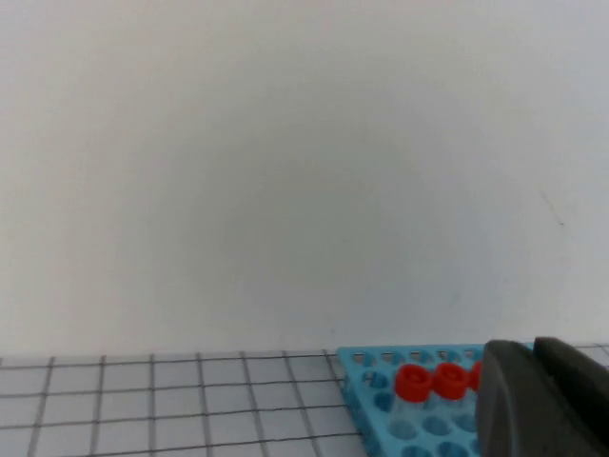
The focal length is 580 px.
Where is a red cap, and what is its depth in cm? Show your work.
Pixel: (413, 380)
Edge pixels: (395, 383), (431, 383)
Span in the image = 431 - 395 = 36 px
Physical span ≈ 3.3 cm
Depth = focal length * physical span / span in the image = 580 * 3.3 / 36 = 53.2 cm
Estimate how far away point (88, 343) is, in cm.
61.0
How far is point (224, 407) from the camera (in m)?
0.58
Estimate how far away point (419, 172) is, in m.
0.61
